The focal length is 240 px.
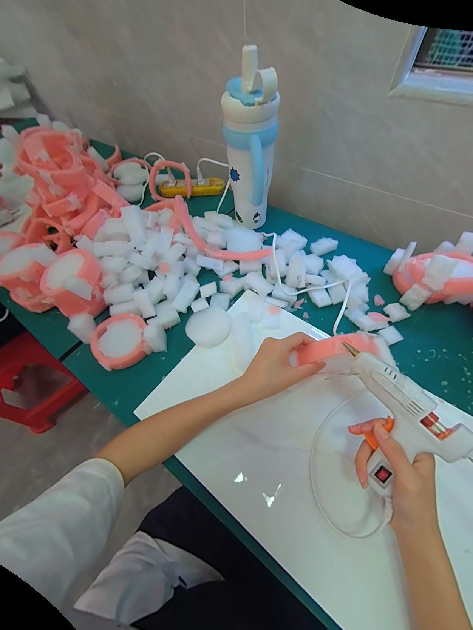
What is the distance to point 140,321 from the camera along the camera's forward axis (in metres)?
0.445

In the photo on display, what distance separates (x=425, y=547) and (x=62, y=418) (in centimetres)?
134.1

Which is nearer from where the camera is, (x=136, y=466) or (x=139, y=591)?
(x=136, y=466)

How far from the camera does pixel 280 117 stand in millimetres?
604

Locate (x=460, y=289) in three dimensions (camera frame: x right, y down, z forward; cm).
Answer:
(36.2, -4.1, 38.4)

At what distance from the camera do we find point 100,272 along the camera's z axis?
445 mm

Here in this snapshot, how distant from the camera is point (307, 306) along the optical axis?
463 mm

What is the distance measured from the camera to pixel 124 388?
40.1 cm

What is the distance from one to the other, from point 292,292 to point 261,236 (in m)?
0.167

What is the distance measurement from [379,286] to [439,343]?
14.1cm

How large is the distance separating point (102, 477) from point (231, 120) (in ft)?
1.843

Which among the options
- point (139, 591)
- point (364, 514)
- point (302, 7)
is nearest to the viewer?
point (364, 514)

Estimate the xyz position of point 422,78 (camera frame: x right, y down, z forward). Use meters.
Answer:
(0.342, -0.436, 0.439)

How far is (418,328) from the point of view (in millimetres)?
426

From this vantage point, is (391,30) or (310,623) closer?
(310,623)

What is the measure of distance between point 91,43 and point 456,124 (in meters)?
1.139

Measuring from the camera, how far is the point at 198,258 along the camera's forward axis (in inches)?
19.72

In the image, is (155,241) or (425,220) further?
(425,220)

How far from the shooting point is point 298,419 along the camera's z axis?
34.8 centimetres

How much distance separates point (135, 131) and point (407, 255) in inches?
47.67

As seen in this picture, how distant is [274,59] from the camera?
20.51 inches

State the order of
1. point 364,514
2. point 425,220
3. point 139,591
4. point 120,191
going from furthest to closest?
1. point 120,191
2. point 425,220
3. point 139,591
4. point 364,514

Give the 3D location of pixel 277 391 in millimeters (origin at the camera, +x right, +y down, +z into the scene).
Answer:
(52, 96, 301)
